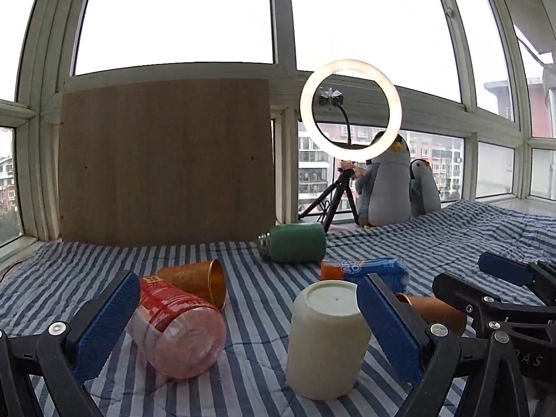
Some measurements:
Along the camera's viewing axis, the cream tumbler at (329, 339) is 16.6 cm out.
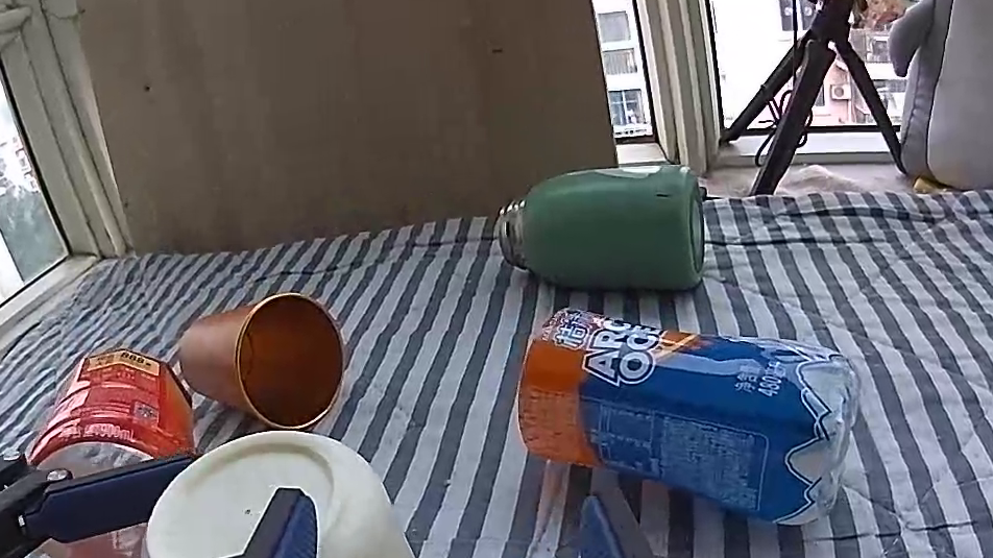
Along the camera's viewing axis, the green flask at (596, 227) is 36.8 cm out.
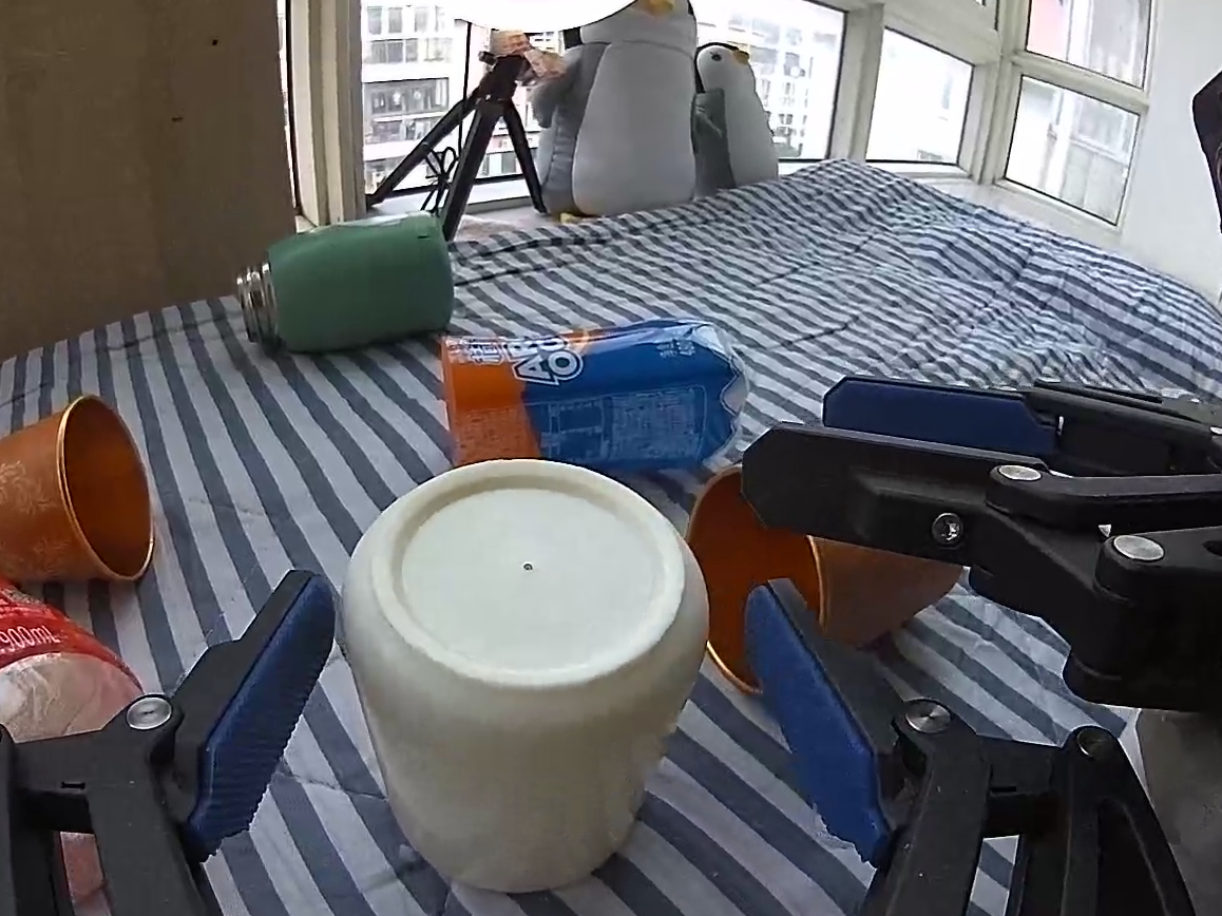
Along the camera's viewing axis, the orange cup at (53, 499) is 17.2 cm out.
